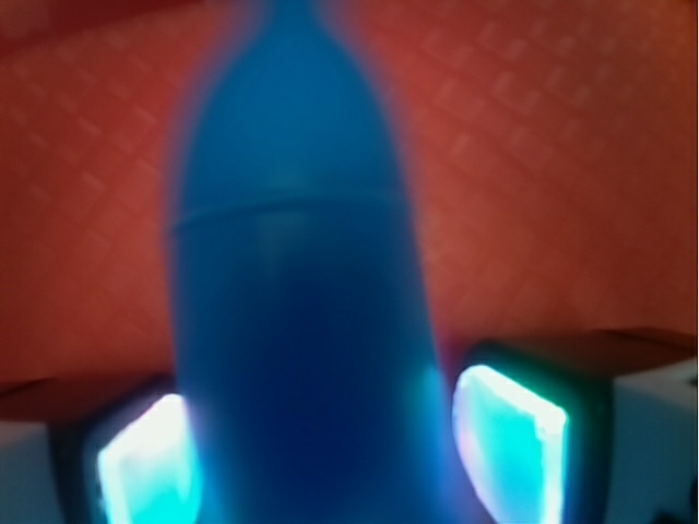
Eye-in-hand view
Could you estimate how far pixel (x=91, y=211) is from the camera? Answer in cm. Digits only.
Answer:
8.7
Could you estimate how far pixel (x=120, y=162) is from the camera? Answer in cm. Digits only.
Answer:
8.8
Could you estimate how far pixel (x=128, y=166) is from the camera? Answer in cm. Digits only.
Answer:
8.8
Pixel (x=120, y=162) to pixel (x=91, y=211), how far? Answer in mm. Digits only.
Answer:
14
